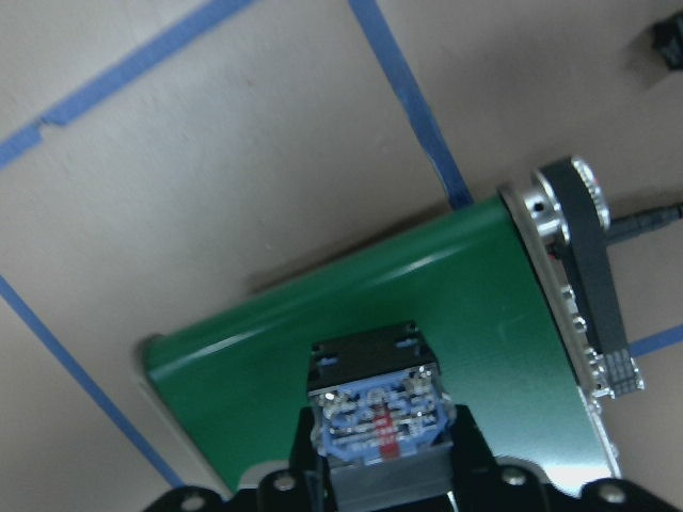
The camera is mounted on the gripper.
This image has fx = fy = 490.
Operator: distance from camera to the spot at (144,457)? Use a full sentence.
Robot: From the look of it, the spot at (144,457) is 315 mm from the camera.
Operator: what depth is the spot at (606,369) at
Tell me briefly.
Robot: The spot at (606,369) sits 206 mm from the camera.
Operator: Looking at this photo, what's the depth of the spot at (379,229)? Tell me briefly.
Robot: The depth of the spot at (379,229) is 238 mm.
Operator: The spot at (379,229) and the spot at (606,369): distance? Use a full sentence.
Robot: The spot at (606,369) lies at a distance from the spot at (379,229) of about 115 mm.
